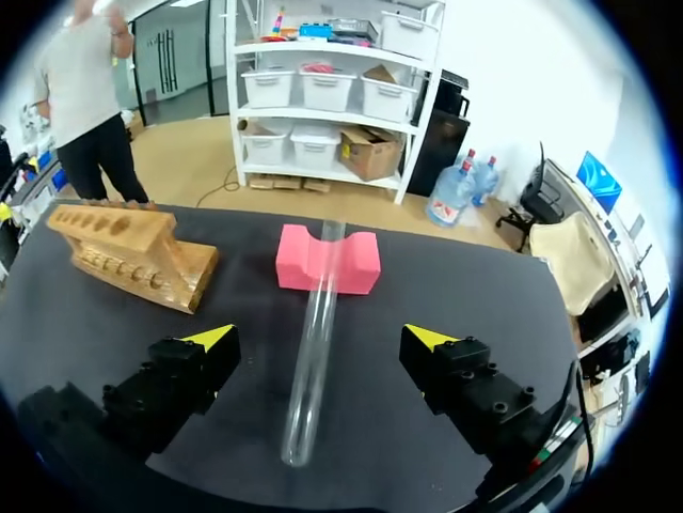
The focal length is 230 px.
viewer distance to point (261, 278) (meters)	0.199
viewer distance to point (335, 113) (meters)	1.091
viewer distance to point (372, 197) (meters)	1.563
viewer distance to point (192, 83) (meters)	2.244
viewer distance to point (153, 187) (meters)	1.499
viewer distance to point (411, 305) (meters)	0.197
